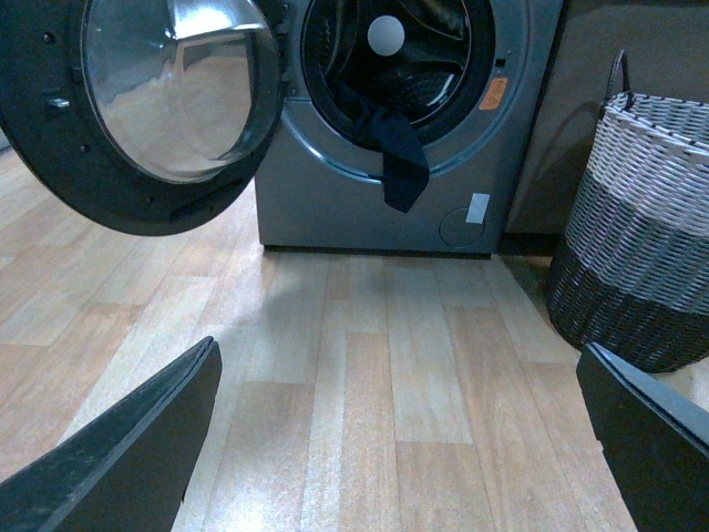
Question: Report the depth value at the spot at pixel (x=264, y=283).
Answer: Roughly 1.036 m.

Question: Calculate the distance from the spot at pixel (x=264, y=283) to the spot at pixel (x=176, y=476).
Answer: Roughly 0.968 m.

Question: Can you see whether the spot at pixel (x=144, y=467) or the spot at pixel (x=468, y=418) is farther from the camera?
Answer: The spot at pixel (x=468, y=418).

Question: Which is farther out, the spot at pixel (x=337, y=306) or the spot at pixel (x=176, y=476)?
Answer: The spot at pixel (x=337, y=306).

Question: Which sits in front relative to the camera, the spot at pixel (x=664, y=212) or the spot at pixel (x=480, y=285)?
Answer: The spot at pixel (x=664, y=212).

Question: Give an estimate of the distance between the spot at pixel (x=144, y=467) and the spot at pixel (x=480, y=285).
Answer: Roughly 1.074 m.

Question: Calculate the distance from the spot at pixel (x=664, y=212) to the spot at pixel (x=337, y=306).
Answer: Roughly 0.626 m.

